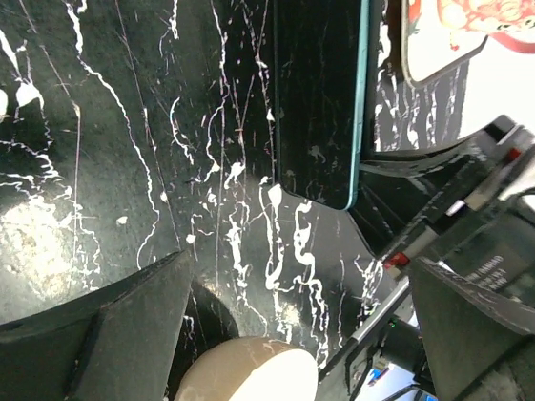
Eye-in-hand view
Prompt: If I'm looking through this camera, how far away is the phone seen at <319, 88> in centimetres? Use a full sentence.
Response: The estimated depth of the phone seen at <319, 88> from the camera is 23.4 centimeters.

Prompt: Which way, and how far, should the hand shift sideways to be centered on the phone seen at <319, 88> in centimetres? Use a full sentence.
Response: Centering the tool tip on the phone seen at <319, 88> calls for a sideways translation of 0.9 centimeters to the right.

